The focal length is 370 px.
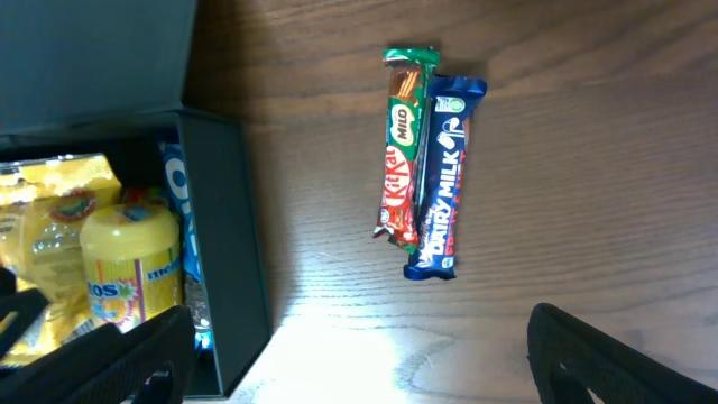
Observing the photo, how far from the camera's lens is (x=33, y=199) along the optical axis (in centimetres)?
25.4

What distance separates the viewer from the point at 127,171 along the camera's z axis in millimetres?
300

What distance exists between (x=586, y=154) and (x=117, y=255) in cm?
32.4

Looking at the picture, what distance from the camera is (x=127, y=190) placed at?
0.950ft

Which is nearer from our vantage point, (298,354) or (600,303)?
(600,303)

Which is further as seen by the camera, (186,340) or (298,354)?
(298,354)

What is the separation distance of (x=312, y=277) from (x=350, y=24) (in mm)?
197

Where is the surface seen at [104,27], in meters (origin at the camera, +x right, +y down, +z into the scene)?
(-0.165, -0.114, 0.237)

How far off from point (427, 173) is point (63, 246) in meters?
0.254

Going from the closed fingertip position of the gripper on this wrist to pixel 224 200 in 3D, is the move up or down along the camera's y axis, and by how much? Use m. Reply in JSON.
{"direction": "up", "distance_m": 0.035}

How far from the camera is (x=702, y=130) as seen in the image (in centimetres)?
24.5

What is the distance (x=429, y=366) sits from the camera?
291 millimetres

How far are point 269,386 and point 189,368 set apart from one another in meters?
0.250

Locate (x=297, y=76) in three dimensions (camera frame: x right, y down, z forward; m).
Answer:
(-0.044, -0.094, 0.277)

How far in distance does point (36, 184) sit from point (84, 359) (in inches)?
10.34

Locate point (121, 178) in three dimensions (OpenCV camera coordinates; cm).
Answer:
(-19.5, -1.8, 30.1)

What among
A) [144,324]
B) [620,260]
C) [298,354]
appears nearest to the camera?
[144,324]

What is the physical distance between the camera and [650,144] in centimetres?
25.0

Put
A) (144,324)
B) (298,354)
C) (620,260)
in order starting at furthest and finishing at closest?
(298,354) → (620,260) → (144,324)

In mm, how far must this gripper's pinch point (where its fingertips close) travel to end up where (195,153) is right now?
172

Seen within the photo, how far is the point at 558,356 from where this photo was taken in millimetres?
78

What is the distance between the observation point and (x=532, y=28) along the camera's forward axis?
9.88 inches

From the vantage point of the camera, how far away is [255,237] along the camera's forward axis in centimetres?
28.9

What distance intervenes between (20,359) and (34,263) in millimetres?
71

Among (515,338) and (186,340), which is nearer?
(186,340)

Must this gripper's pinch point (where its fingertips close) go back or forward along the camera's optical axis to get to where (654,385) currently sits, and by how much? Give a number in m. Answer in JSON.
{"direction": "back", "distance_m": 0.039}

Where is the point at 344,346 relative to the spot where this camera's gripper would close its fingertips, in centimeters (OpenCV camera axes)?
(-0.9, 8.5, 20.4)
